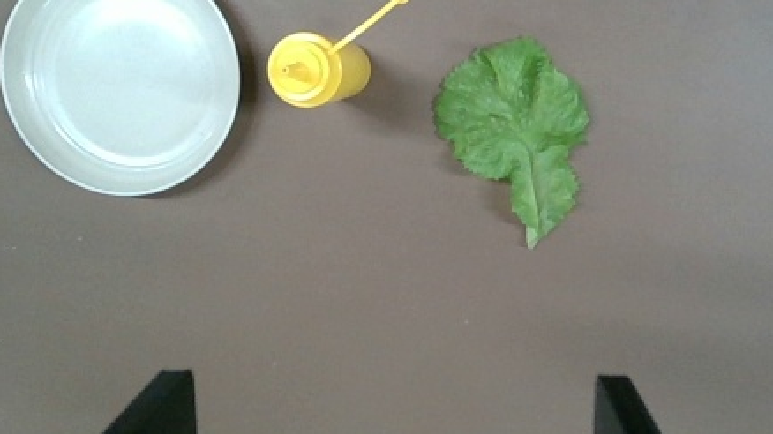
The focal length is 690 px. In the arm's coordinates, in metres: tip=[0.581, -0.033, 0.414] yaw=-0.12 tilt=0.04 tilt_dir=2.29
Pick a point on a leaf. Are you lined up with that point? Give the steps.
Leaf: at (509, 113)
Where the gripper would land: (444, 170)
Error right in the picture ≈ 0.054 m
Error up in the picture ≈ 0.048 m
Picture right, in the arm's axes = (cos(yaw), sin(yaw)) = (cos(-0.12), sin(-0.12)) = (0.993, -0.120)
Picture up, in the arm's axes = (-sin(yaw), cos(yaw)) = (0.120, 0.993)
Move = error right · picture right + error up · picture up = 0.054 · (0.993, -0.120) + 0.048 · (0.120, 0.993) = (0.059, 0.041) m
Goal = tip + move = (0.581, -0.033) + (0.059, 0.041) = (0.640, 0.008) m
Distance to move = √(0.059² + 0.041²) = 0.072 m
Lined up (within 0.02 m)? 0.072 ≥ 0.02, so no
